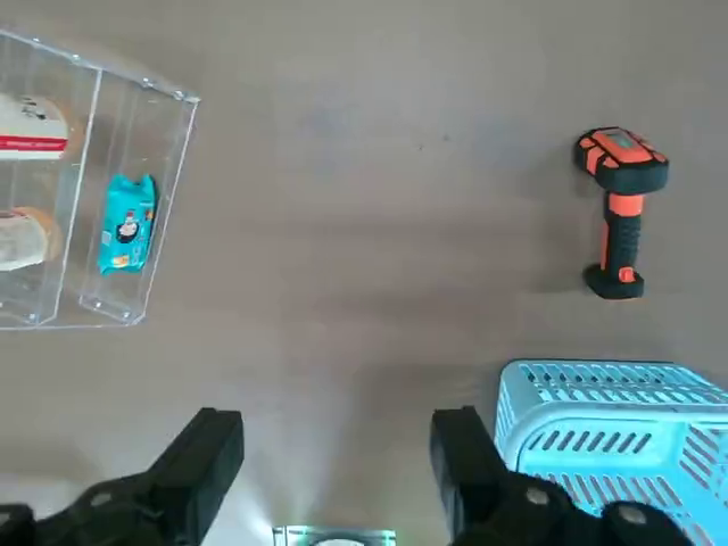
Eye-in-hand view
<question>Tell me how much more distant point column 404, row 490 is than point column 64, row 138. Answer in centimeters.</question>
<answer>22.7 cm.</answer>
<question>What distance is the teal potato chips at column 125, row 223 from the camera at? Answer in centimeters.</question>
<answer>Roughly 53.4 cm.</answer>
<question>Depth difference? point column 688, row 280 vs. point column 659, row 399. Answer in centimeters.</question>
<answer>8.6 cm behind.</answer>
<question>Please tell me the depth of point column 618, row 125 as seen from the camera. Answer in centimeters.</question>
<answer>Maybe 52.0 cm.</answer>
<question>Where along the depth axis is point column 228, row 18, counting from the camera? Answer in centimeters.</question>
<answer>Estimated at 50.7 cm.</answer>
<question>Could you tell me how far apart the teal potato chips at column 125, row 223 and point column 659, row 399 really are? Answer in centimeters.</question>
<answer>Best guess: 65.2 cm.</answer>
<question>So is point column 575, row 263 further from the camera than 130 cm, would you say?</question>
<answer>nope</answer>
